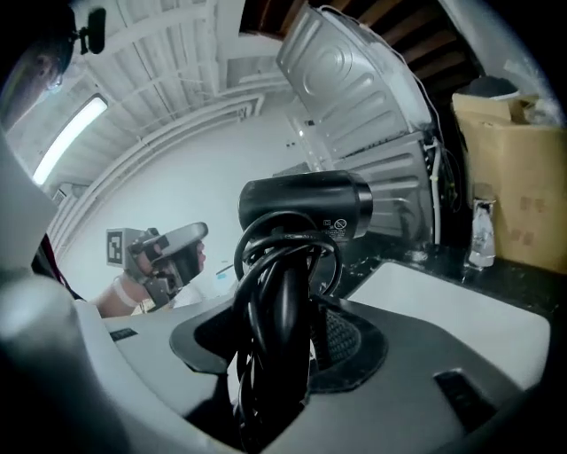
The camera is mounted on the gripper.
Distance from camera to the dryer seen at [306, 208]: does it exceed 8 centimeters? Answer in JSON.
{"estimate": true}
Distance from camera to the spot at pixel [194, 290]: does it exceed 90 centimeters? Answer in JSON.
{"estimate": true}
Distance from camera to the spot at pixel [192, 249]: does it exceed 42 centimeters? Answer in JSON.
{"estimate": false}
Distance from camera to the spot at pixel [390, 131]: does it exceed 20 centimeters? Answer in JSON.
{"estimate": true}
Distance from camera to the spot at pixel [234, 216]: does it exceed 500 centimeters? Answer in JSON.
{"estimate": false}
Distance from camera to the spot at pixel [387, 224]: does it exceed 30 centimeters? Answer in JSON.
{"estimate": true}
